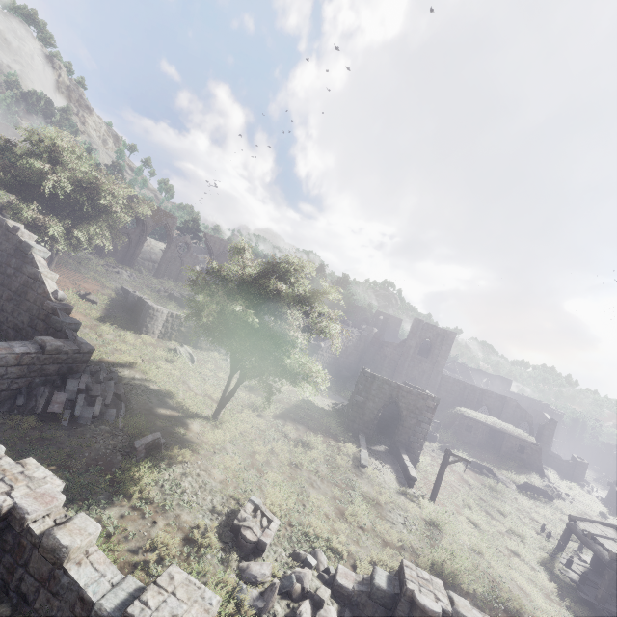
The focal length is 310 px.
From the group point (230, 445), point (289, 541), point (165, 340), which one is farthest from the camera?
point (165, 340)

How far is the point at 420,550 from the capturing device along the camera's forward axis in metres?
13.4

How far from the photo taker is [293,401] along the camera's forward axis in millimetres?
23438

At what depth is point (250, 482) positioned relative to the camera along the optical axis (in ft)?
42.7

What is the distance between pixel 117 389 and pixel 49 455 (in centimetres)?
504

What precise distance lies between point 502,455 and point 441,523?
23.5m

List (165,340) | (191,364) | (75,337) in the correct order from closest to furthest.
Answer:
(75,337)
(191,364)
(165,340)

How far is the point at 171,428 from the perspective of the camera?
13.9 metres

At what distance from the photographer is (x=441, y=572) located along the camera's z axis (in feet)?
41.7

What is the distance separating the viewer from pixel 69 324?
43.9 feet

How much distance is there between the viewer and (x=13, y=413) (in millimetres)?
10875

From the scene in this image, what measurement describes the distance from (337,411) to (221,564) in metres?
20.7

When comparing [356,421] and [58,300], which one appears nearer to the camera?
[58,300]

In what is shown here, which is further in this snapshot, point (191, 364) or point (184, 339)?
point (184, 339)

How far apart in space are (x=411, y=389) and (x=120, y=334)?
71.0 ft

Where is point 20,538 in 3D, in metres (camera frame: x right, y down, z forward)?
(-5.94, 4.75, 6.37)

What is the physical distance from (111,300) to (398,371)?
117 ft

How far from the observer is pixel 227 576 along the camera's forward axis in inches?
336

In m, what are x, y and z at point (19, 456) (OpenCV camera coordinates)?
(-8.77, 4.50, 9.38)

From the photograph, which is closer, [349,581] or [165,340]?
[349,581]

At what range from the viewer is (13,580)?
626 cm

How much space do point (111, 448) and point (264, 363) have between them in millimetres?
6410

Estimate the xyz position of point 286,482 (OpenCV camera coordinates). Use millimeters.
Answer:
(-1020, 8179, 14500)
